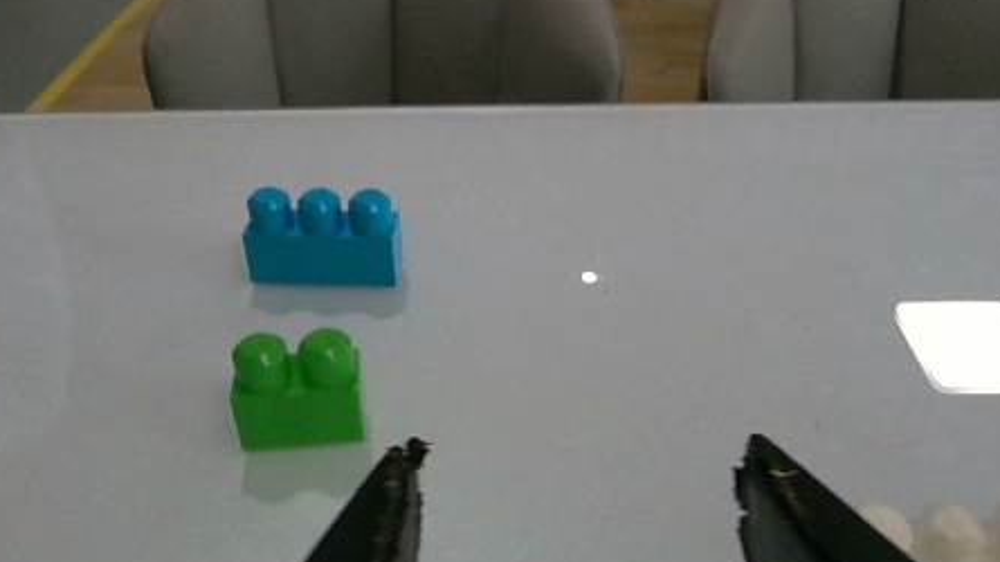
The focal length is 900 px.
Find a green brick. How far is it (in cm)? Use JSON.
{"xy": [302, 399], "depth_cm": 43.9}
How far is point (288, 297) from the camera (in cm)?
57.1
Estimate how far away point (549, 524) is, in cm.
42.2
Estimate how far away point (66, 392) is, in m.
0.506
